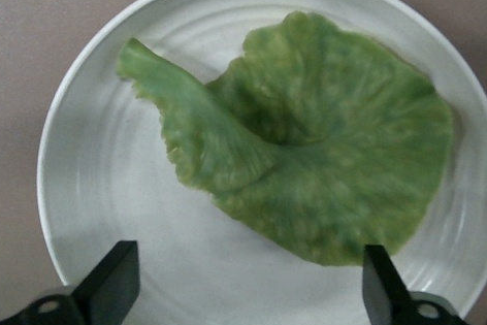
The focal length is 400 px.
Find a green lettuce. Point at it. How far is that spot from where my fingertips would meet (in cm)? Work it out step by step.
Where the fingertips would meet: pixel (251, 264), depth: about 16.4 cm
Green lettuce: pixel (318, 140), depth: about 17.3 cm
Ahead = object depth - fingertip depth = 17.3 - 16.4 = 0.9 cm
Right of the fingertips: about 2.8 cm
Down from the fingertips: about -5.1 cm
Total distance = sqrt(ahead^2 + right^2 + down^2) = sqrt(0.9^2 + 2.8^2 + (-5.1)^2) = 5.9 cm
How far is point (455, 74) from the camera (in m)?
0.15
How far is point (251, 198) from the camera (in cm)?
17.7
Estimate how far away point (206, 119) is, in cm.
16.4
